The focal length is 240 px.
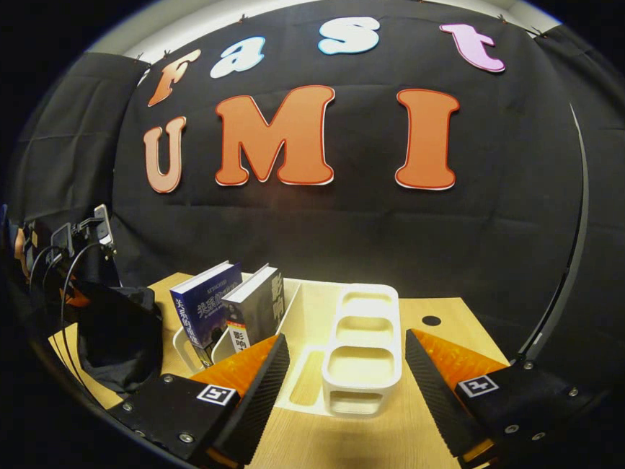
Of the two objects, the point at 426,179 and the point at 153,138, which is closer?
the point at 426,179

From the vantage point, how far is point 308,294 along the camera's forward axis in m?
0.446

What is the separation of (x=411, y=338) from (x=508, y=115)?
0.707 metres

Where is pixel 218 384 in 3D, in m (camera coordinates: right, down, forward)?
(-0.046, 0.078, 0.079)

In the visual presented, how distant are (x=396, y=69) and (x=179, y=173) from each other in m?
0.769

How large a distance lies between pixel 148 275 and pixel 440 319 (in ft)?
4.094

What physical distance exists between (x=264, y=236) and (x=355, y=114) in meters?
0.468

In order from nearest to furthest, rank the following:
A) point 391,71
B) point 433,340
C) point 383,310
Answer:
point 433,340 → point 383,310 → point 391,71

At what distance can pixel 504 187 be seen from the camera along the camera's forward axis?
0.462 m

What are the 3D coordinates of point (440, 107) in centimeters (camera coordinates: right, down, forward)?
(31.3, -37.0, 43.9)

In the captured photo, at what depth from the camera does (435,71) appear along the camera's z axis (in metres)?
0.403

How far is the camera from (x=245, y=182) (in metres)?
0.641

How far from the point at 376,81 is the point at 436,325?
2.474ft

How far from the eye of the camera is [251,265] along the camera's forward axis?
2.465 ft

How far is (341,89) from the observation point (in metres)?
0.489

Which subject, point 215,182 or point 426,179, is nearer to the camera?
point 426,179

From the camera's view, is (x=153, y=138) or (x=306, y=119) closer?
(x=306, y=119)

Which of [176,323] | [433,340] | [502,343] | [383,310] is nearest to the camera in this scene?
[433,340]

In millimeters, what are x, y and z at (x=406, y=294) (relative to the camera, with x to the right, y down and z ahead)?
(290, 213, 662)

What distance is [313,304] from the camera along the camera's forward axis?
17.55 inches

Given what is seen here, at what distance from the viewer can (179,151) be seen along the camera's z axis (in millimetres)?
663

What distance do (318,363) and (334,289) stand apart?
196mm

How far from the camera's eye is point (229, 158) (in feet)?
2.049
